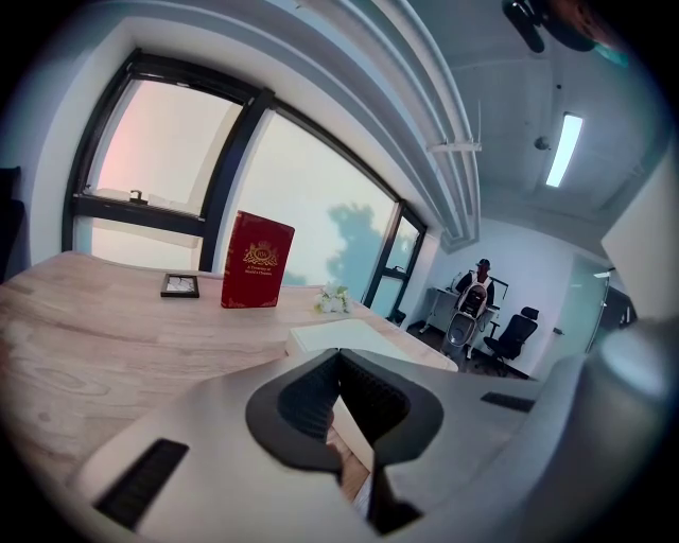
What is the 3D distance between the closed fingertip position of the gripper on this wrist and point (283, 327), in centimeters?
35.9

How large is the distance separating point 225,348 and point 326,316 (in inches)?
13.82

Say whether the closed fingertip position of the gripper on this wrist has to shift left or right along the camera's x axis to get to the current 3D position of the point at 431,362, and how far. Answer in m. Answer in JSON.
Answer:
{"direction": "right", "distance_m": 0.296}

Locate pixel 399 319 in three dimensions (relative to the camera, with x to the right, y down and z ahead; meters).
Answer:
(0.927, 0.744, 2.321)

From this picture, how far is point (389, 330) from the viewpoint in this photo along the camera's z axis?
62.2 centimetres

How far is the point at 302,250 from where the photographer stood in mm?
1223

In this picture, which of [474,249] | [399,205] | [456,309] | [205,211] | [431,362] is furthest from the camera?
[474,249]

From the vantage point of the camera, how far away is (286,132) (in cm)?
82.7

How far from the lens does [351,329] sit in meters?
0.396

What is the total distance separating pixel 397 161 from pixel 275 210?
3.285 feet

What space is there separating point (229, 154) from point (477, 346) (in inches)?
152.26

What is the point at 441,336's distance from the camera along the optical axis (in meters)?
2.542

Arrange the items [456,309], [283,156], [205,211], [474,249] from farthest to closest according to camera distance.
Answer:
[474,249] → [456,309] → [283,156] → [205,211]

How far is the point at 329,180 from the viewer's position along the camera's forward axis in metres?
1.154

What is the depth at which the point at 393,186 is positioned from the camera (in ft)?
4.853

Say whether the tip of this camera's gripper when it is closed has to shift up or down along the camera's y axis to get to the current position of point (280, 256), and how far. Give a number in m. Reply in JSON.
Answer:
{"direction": "up", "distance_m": 0.100}

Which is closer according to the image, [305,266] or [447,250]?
[305,266]

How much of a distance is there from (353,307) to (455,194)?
1.747m

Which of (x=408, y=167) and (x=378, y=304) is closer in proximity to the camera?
(x=408, y=167)

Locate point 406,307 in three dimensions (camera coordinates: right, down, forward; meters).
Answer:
(1.071, 0.564, 2.392)

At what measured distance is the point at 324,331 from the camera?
1.150 feet

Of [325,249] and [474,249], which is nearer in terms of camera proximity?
[325,249]

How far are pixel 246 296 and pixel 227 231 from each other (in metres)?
0.631

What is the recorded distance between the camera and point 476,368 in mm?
1708

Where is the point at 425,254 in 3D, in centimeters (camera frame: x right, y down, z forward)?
(134.2, -27.0, 229.4)

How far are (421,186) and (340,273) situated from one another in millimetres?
1225

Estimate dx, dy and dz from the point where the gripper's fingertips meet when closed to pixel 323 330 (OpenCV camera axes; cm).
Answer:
(-4.5, 8.2, 24.5)
